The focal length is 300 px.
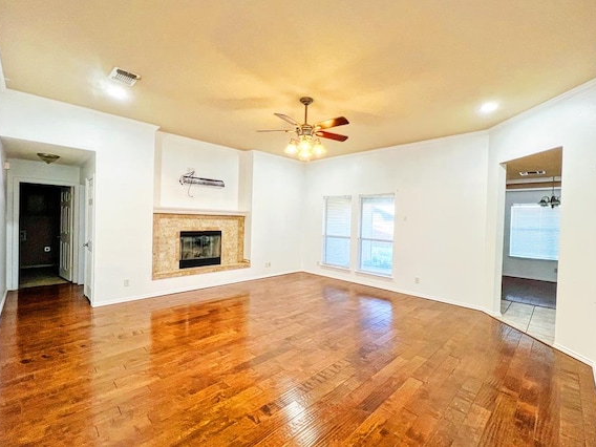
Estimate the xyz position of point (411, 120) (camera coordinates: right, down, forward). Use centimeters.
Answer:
(172, -156, 445)

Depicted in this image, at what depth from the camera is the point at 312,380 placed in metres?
2.67

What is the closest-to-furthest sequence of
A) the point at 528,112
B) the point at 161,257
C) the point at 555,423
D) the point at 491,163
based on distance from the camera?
the point at 555,423 → the point at 528,112 → the point at 491,163 → the point at 161,257

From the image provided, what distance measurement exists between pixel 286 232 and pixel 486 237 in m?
4.40

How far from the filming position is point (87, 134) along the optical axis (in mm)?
4520

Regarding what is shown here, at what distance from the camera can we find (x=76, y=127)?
4397mm

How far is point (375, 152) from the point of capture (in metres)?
6.41

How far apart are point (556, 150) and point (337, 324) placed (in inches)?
141

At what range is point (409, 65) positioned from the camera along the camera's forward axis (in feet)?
9.45

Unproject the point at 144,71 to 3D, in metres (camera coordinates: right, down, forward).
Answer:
(-1.64, -1.62, 3.21)

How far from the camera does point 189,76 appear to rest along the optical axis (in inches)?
128

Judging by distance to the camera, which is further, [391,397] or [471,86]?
[471,86]

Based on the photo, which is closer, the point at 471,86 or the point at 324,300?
the point at 471,86

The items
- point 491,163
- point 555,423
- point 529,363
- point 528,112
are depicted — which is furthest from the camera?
point 491,163

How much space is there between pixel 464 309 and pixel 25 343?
596cm

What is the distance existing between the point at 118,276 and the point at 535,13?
592 cm

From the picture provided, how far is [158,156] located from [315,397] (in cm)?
513

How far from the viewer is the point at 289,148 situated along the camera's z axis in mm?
3826

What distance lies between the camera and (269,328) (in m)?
3.87

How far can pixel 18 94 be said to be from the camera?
3905mm

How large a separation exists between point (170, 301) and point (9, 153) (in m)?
3.62

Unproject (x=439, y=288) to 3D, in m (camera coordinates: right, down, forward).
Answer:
(2.58, 1.18, 5.36)

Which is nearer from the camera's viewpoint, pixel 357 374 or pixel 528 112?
pixel 357 374
